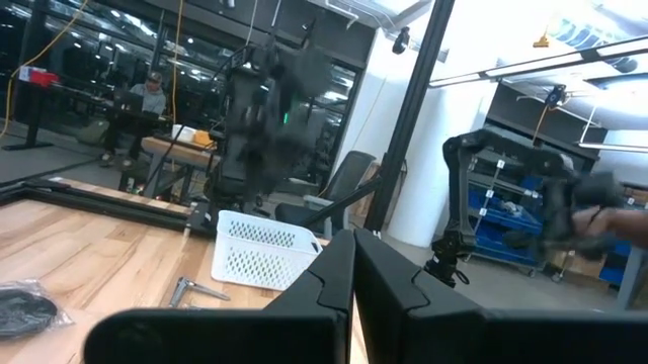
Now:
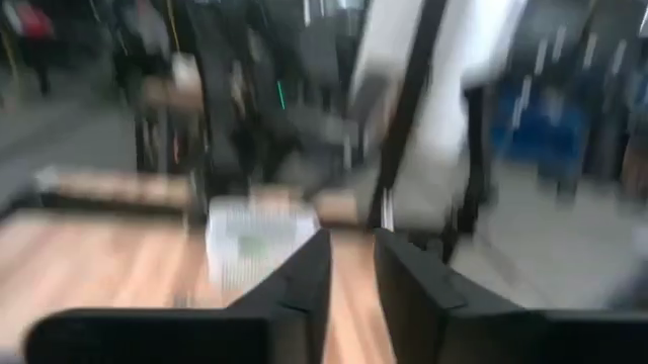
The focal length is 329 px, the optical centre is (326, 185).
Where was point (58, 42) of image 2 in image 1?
[58, 99]
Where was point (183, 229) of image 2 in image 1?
[185, 232]
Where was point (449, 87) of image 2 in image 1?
[421, 177]
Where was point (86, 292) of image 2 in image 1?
[92, 263]
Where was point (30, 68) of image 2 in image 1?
[22, 119]
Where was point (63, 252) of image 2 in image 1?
[69, 232]
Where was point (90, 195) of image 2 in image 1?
[97, 196]
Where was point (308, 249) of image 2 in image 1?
on the gripper
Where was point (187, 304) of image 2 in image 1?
[190, 286]
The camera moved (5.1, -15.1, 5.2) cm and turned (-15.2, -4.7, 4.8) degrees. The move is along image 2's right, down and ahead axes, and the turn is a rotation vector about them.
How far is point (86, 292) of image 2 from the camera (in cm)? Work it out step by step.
In image 1: (92, 263)
Lens distortion: small
Without the rotation = (92, 263) rotated by (15.2, 4.7, -4.8) degrees = (140, 189)
Parallax in y = 189 - 292 = -103 px
Pixels from centre = 189 - 185 = 4 px
Depth = (focal length * move down - pixels from centre * move ahead) / parallax = (329 * (-15.1) - 4 * 5.2) / (-103) = (-4967.9 - 20.8) / (-103) = -4988.7 / (-103) = 48.4 cm
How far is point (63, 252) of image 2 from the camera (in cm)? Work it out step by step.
In image 1: (69, 232)
Lens distortion: small
Without the rotation = (69, 232) rotated by (15.2, 4.7, -4.8) degrees = (113, 163)
Parallax in y = 163 - 252 = -89 px
Pixels from centre = 163 - 185 = -22 px
Depth = (focal length * move down - pixels from centre * move ahead) / parallax = (329 * (-15.1) - (-22) * 5.2) / (-89) = (-4967.9 - (-114.4)) / (-89) = -4853.5 / (-89) = 54.5 cm
